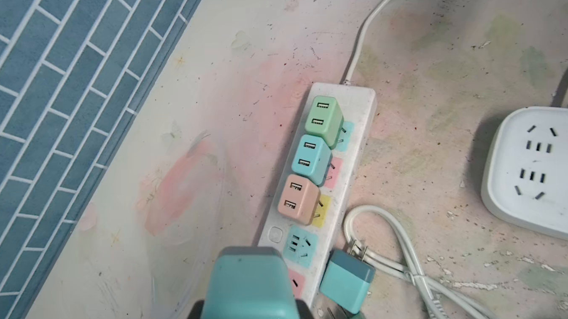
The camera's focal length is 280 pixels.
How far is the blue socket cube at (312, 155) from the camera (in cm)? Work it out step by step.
Physical size: about 4.1 cm
Edge pixels: (306, 177), (318, 137)
Apparent size = sqrt((318 - 306)^2 + (177 - 137)^2) = 42 px
Depth = focal length * physical size / apparent size = 280 * 4.1 / 42 = 27.3 cm
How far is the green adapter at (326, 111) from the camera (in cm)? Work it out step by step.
Physical size: about 4.2 cm
Edge pixels: (319, 136), (332, 96)
Apparent size = sqrt((332 - 319)^2 + (136 - 96)^2) = 42 px
Depth = focal length * physical size / apparent size = 280 * 4.2 / 42 = 28.0 cm
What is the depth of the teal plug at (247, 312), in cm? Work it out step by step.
Physical size: about 2.5 cm
Edge pixels: (202, 312), (298, 312)
Apparent size = 298 - 202 = 96 px
Depth = focal length * physical size / apparent size = 280 * 2.5 / 96 = 7.3 cm
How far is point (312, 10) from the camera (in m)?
0.447
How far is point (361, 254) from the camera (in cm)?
30.5
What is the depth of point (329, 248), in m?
0.304
